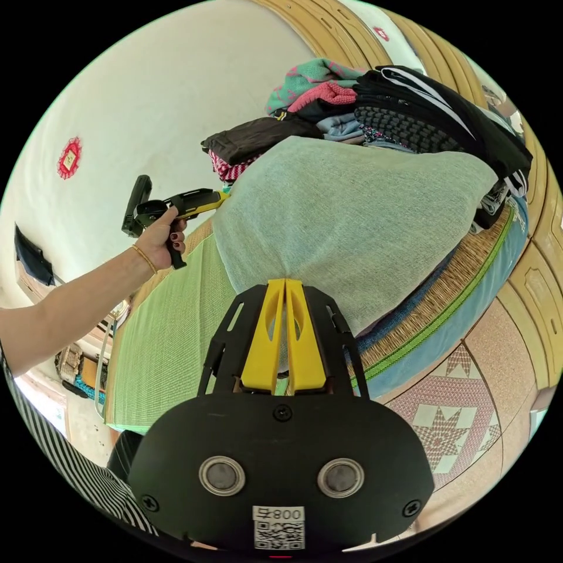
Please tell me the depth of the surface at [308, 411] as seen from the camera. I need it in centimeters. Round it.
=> Around 4 centimeters.
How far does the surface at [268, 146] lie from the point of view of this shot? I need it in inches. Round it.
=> The camera is 14 inches from the surface at [268, 146].
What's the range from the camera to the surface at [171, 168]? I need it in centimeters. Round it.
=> Close to 62 centimeters.
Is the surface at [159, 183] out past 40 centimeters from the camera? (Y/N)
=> Y
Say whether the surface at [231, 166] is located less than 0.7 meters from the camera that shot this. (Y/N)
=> Y
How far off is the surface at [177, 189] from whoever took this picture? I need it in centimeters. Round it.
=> Close to 73 centimeters.
